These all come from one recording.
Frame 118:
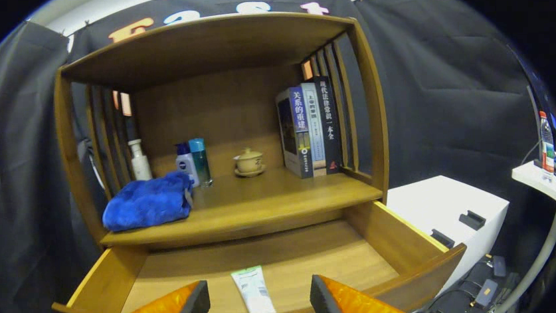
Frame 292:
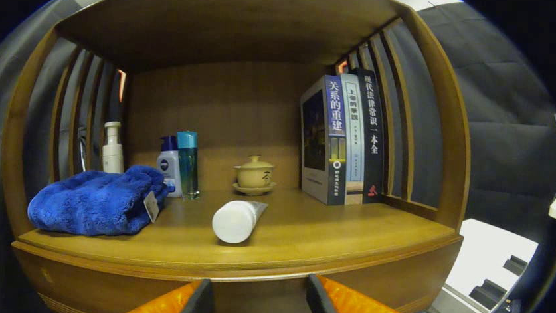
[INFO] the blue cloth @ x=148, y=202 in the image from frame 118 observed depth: 33.2 cm.
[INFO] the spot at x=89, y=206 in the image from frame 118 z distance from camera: 28.4 cm.
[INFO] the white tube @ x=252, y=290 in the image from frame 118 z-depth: 27.4 cm.
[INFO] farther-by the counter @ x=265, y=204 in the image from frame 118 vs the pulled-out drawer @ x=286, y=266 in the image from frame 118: 5.4 cm.
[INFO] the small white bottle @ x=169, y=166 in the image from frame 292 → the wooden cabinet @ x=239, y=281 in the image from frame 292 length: 35.1 cm.
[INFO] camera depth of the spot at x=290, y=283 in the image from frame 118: 29.7 cm.
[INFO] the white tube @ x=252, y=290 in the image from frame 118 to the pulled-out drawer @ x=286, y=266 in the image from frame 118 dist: 8.8 cm.
